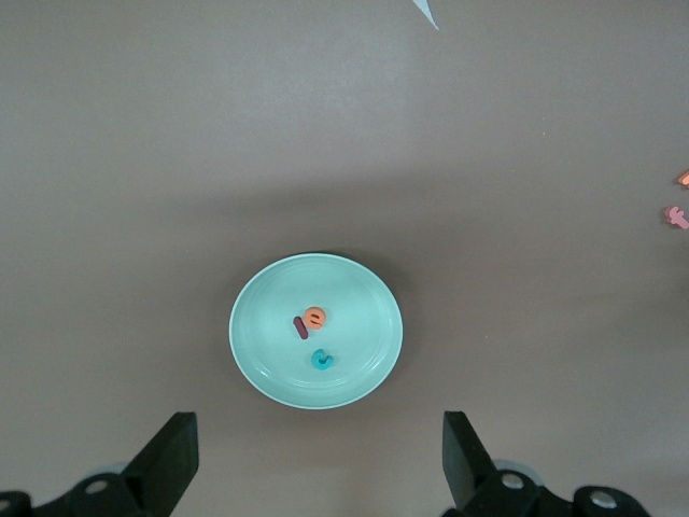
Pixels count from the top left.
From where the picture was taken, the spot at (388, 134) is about 17.3 inches away.
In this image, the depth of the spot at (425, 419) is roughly 21.6 inches.
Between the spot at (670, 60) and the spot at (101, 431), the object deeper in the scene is the spot at (101, 431).
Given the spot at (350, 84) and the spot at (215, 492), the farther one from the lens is the spot at (215, 492).
